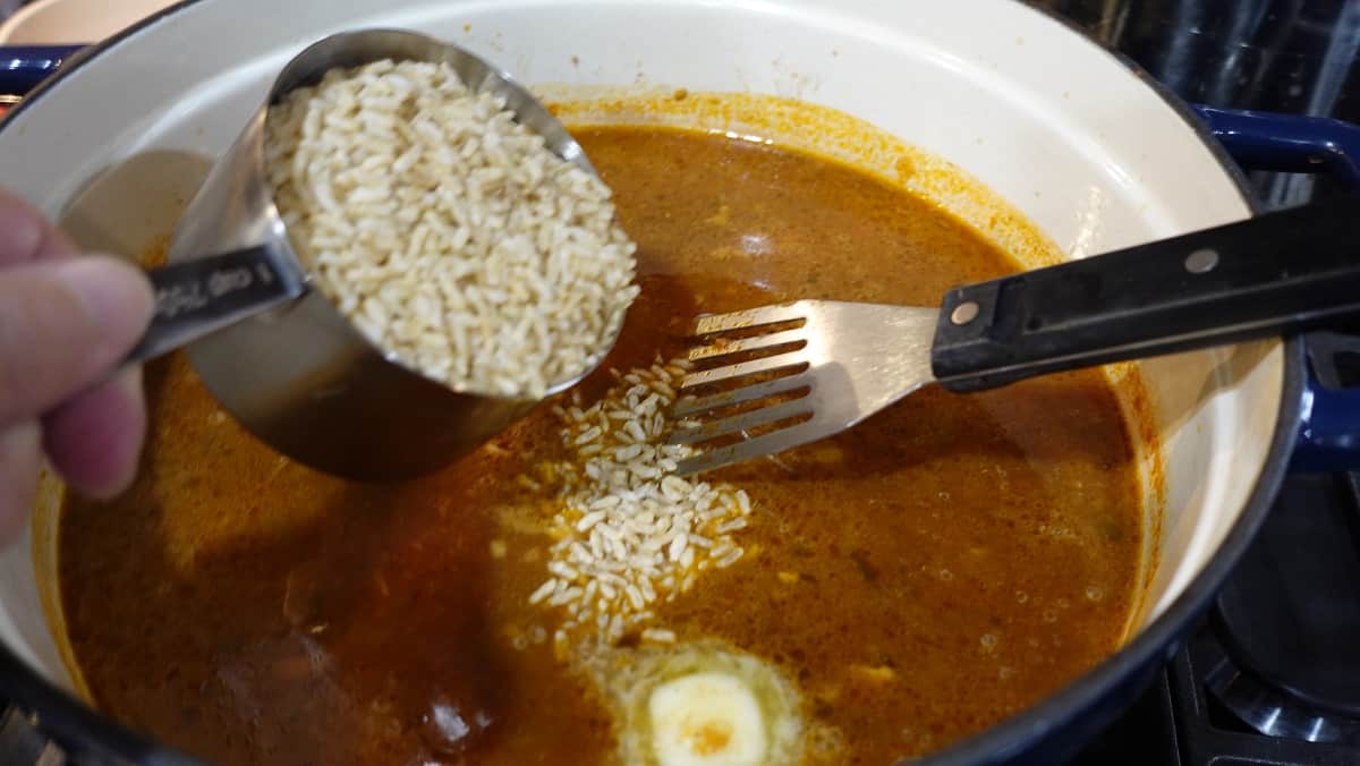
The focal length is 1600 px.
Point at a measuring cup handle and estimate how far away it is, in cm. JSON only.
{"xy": [212, 297], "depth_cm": 31.1}
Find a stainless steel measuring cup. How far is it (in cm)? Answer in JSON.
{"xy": [297, 324], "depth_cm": 34.2}
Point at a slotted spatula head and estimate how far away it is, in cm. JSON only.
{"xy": [796, 374], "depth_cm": 41.8}
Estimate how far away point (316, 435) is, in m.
0.364
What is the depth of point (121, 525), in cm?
40.6
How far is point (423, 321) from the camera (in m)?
0.346
